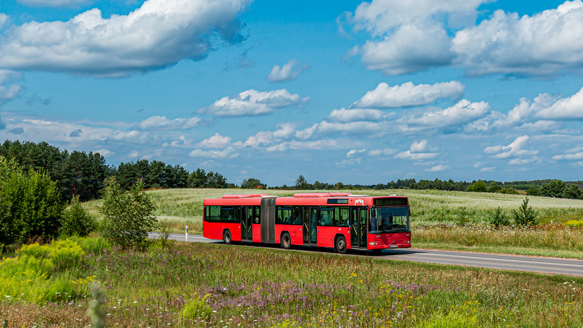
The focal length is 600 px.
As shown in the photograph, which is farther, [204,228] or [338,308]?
[204,228]

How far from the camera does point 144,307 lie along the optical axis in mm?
13330

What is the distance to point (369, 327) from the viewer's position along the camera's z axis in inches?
457

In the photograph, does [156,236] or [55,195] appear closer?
[55,195]

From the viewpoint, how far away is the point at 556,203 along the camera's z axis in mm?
64711

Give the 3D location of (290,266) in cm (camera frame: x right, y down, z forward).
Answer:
(-3, 363, 2141)

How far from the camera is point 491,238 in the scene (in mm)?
31729

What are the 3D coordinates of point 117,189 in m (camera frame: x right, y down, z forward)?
(-8.10, 1.17, 28.18)

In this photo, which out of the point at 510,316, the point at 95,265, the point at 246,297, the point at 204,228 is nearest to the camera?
the point at 510,316

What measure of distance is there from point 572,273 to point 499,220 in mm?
16547

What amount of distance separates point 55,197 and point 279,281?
16939 millimetres

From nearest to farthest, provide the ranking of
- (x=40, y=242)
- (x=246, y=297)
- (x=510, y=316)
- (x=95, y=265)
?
(x=510, y=316), (x=246, y=297), (x=95, y=265), (x=40, y=242)

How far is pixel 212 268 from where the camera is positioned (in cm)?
2173

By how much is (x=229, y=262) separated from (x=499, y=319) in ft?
42.3

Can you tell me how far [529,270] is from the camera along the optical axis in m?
21.1

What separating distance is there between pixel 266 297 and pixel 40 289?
17.7 feet

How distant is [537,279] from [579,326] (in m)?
7.88

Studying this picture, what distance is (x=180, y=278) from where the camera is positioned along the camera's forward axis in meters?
19.2

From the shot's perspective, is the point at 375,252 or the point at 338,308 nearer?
the point at 338,308

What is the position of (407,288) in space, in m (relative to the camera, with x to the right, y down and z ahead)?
(2.96, 3.16, 15.36)

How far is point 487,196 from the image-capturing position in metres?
76.9

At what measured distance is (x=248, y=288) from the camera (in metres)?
16.5

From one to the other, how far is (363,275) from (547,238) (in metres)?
15.7
